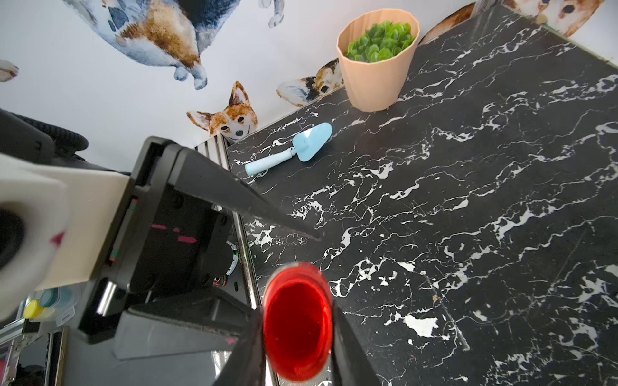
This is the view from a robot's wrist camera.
Q: Camera-to-pixel (304, 20) range? Use centimeters. Number only.
A: 42.5
Q: Camera-to-pixel (138, 23) range? Use centimeters. Number only.
A: 35.5
Q: Camera-to-pixel (160, 78) range? Use centimeters. Number only.
A: 42.5
Q: Camera-to-pixel (396, 123) range? Use centimeters. Number only.
A: 43.1
Q: Camera-to-pixel (484, 143) range? Use centimeters. Number only.
A: 36.6
Q: Camera-to-pixel (248, 340) range? Use centimeters. Number only.
A: 7.0
